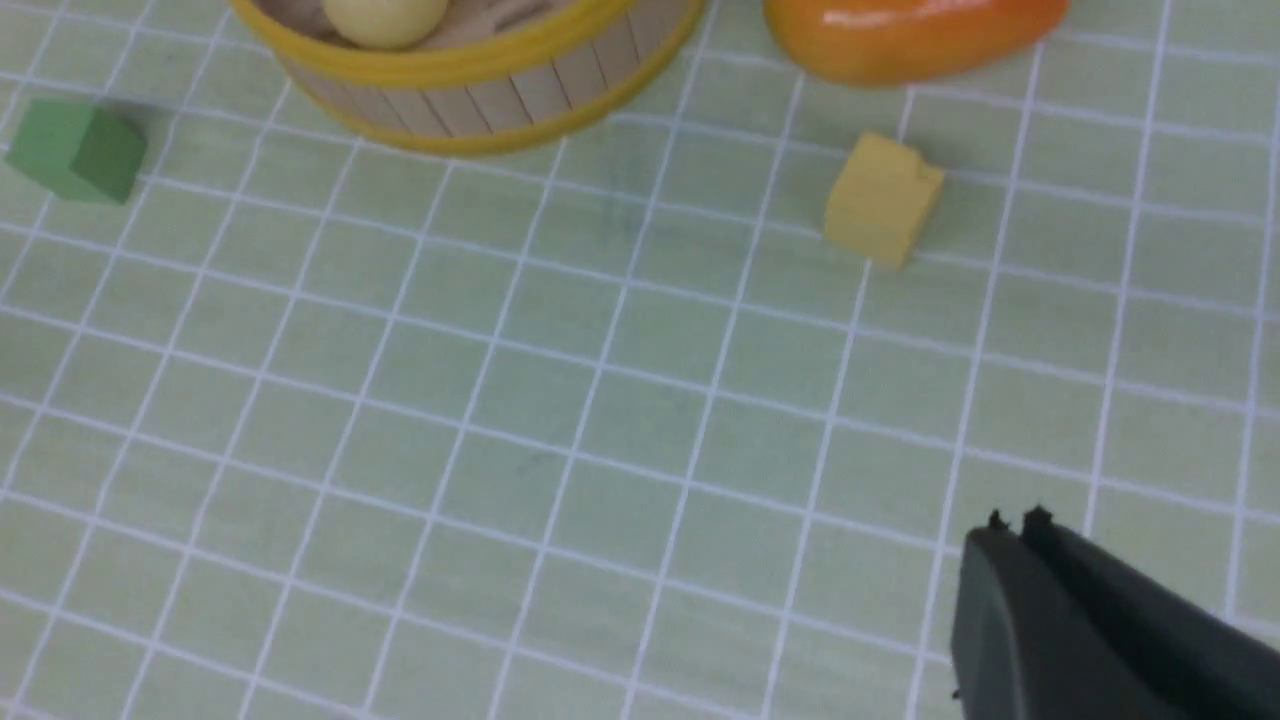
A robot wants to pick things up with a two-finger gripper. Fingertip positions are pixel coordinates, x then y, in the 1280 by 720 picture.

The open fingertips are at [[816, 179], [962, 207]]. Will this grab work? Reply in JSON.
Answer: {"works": true}

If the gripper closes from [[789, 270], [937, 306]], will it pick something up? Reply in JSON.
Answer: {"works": false, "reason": "slips"}

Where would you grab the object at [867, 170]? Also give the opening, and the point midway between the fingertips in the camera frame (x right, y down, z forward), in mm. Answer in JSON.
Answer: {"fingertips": [[818, 187], [948, 241]], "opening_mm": 58, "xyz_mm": [91, -66, 371]}

